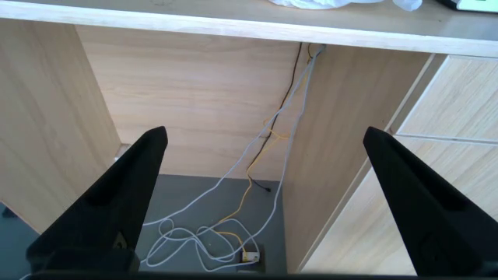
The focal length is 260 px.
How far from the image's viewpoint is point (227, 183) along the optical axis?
1.27m

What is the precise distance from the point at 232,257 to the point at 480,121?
94.5cm

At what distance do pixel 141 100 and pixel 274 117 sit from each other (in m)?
0.50

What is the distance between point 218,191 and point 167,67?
0.62 m

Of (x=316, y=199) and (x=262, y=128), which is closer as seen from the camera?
(x=316, y=199)

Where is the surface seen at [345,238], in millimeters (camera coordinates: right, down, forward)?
(232, 226, 643)

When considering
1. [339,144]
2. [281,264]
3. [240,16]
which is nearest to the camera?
[240,16]

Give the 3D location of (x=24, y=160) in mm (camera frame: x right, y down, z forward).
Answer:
(-566, 34, 654)

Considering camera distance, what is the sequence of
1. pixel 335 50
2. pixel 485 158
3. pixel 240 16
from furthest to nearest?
1. pixel 335 50
2. pixel 485 158
3. pixel 240 16

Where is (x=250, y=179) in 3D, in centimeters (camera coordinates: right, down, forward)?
(-0.1, 16.8, 128.9)

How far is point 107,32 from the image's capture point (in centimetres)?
80.4

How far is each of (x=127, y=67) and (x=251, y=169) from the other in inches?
26.48

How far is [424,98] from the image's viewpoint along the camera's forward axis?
0.33 metres

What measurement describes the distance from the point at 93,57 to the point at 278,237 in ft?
3.20

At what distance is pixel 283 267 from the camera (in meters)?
1.06

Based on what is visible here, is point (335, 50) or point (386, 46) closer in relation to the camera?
point (386, 46)

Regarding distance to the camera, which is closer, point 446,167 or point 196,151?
point 446,167

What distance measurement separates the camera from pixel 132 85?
0.93 m

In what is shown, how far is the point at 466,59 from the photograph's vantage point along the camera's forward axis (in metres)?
0.28

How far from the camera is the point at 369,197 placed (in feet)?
1.64

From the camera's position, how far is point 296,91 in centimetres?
90.1

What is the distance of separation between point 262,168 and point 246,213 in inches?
8.55

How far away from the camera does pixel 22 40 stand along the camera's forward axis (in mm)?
628
